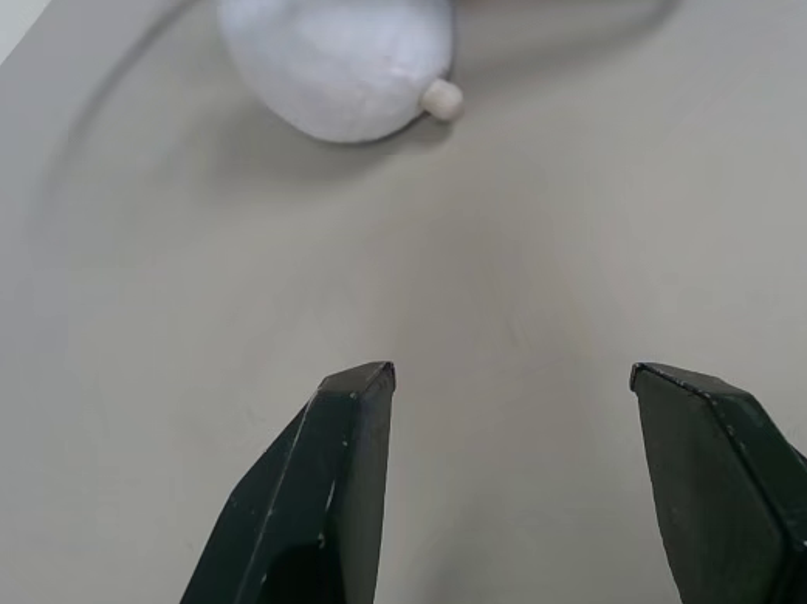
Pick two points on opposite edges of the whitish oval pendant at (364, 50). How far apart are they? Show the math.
Actual size ≈ 7.6 cm
Edge pixels: (228, 50), (453, 50)
Apparent size = 453 − 228 = 225 px
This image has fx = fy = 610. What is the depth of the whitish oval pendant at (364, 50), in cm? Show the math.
Distance = focal length × actual size / apparent size = 610 × 7.6 / 225 = 20.6 cm
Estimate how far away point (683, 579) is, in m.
0.081
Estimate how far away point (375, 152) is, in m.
0.231
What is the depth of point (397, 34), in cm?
20.3
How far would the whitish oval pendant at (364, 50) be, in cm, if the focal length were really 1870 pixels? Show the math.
Distance = focal length × actual size / apparent size = 1870 × 7.6 / 225 = 63.2 cm
